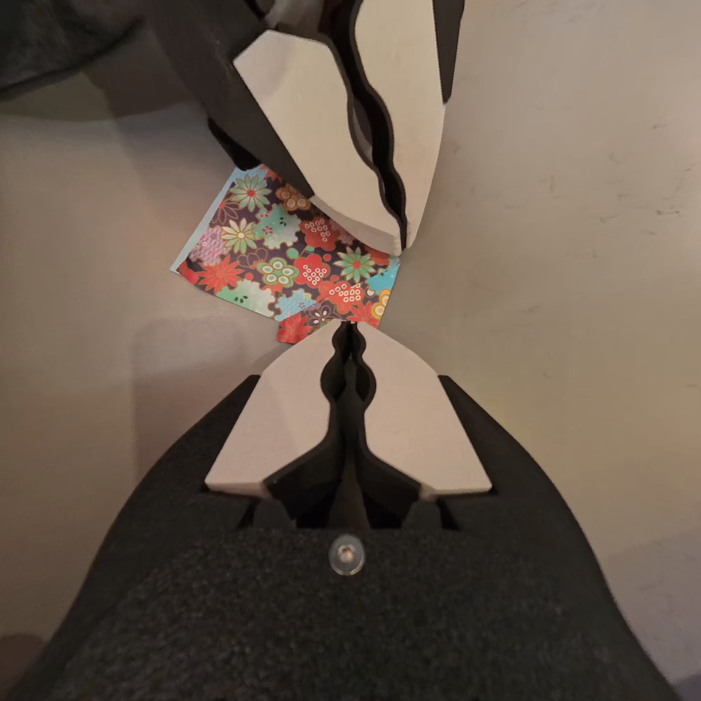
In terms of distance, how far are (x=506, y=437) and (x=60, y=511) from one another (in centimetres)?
17.8

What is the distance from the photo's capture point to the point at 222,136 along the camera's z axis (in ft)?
0.375

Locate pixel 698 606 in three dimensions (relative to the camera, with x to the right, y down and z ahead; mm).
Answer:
(157, 115, 132)

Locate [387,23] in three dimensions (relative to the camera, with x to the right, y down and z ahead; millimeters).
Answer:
(11, -97, 87)

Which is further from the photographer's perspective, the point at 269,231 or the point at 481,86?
the point at 481,86

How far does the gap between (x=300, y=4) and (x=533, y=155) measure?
140mm

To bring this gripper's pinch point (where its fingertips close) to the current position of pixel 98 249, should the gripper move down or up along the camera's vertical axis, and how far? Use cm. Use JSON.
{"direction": "up", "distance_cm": 3.9}

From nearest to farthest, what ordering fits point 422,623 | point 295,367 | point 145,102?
point 422,623
point 295,367
point 145,102

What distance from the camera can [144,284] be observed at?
0.473 feet

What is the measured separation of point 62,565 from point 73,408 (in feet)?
0.211

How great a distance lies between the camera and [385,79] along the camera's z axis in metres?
0.095

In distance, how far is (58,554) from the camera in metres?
0.123

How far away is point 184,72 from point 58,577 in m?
0.189

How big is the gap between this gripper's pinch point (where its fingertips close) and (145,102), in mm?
167

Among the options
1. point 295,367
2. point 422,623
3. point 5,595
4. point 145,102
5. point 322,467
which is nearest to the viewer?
point 422,623

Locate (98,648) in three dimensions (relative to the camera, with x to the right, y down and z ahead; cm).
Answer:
(-3.4, 4.0, 3.9)

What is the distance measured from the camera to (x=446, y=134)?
16.7 cm

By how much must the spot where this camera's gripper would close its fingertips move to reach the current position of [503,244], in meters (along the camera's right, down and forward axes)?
(0.083, -0.046, 0.015)

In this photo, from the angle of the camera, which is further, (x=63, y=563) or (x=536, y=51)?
(x=536, y=51)

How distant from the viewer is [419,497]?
6.4 cm

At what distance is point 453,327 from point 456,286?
22mm

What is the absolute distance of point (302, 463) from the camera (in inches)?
2.64

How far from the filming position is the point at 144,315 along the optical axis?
0.465 ft

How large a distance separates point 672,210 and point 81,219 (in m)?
0.318

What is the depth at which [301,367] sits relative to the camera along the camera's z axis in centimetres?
9.7

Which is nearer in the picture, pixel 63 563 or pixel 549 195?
pixel 63 563

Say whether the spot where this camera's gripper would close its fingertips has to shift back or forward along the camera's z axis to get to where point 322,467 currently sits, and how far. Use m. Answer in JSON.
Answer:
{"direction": "back", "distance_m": 0.074}
